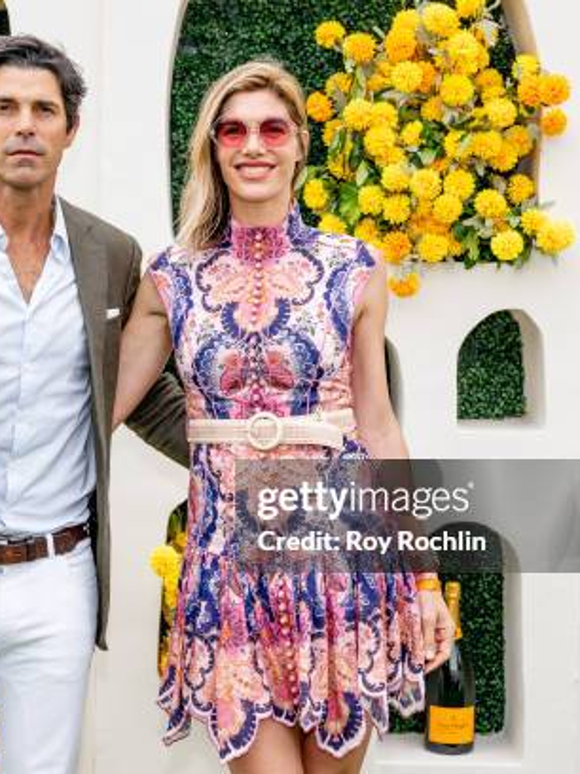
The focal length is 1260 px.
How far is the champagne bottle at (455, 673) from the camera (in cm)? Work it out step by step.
Edge pixels: (449, 580), (449, 754)
Real size ~ 33.7 cm
Size in the image = 754 - 580 = 174 px
Depth = focal length * real size / size in the image = 1260 * 33.7 / 174 = 244.0 cm
